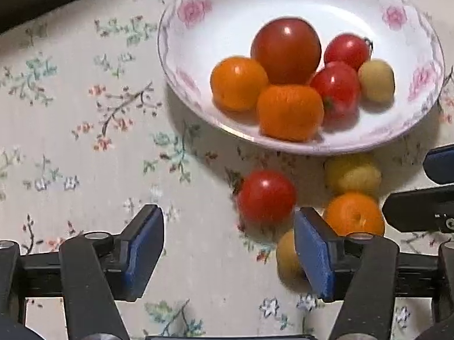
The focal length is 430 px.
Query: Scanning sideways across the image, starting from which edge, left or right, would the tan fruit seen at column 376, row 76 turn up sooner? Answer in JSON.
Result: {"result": "right"}
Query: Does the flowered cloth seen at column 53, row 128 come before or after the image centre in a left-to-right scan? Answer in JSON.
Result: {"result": "before"}
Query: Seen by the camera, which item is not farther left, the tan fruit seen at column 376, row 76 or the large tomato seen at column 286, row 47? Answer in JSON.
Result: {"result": "the tan fruit"}
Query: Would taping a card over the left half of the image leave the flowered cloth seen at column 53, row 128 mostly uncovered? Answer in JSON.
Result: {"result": "no"}
